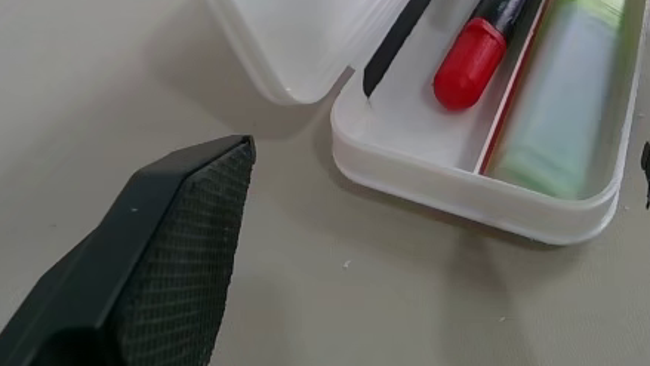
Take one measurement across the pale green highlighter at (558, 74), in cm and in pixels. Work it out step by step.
Real span ≈ 2.5 cm
Opposite edges: (528, 65), (609, 90)
Apparent span = √((609 - 528)² + (90 - 65)²) = 85 px
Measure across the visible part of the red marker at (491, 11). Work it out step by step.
Real span ≈ 1.4 cm
Opposite edges: (478, 3), (515, 25)
Apparent span = √((515 - 478)² + (25 - 3)²) = 43 px
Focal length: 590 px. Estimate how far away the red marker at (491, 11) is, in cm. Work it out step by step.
Distance from the camera = focal length · real span / apparent span = 590 · 1.4 / 43 = 19.2 cm
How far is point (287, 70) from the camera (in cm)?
14.9
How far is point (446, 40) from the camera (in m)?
0.205
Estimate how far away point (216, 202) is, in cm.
8.4
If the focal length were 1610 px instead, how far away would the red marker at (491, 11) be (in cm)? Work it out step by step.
Distance from the camera = focal length · real span / apparent span = 1610 · 1.4 / 43 = 52.4 cm
